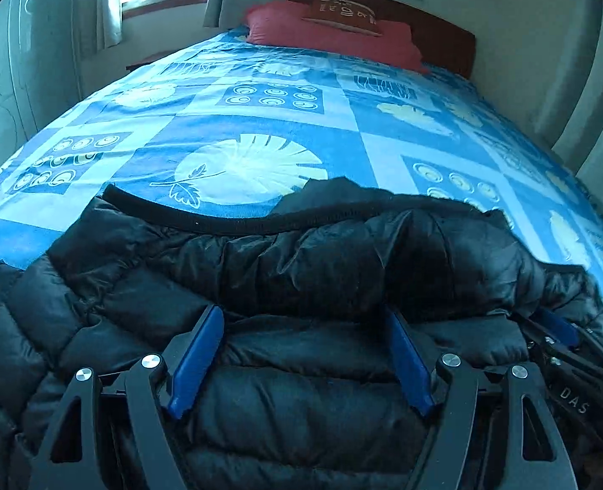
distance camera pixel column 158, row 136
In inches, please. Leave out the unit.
9.7
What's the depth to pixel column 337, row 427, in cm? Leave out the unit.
7.7
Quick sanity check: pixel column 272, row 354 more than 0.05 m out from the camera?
Yes
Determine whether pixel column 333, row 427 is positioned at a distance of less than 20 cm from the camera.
Yes
